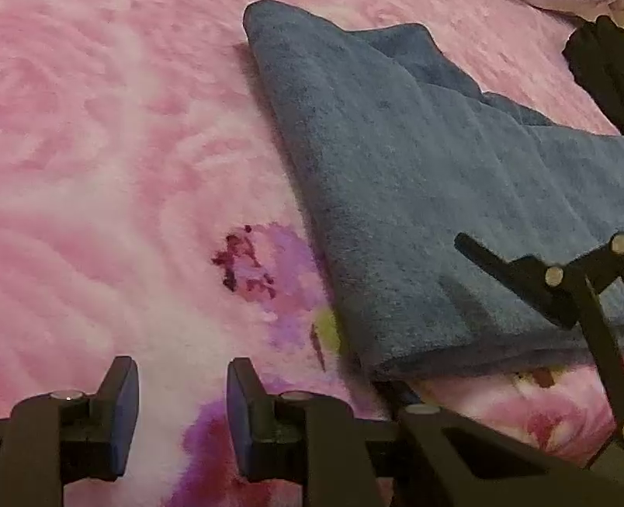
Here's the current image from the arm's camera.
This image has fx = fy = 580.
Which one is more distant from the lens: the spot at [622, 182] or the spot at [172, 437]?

the spot at [622, 182]

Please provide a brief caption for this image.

Blue-grey cloth on pink floral fabric

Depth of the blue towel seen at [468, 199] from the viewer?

311 mm

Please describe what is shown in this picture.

A blue-grey cloth lies on a pink floral-patterned fabric surface, with black gripper parts visible in the foreground and at the right.

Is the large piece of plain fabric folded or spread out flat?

Folded

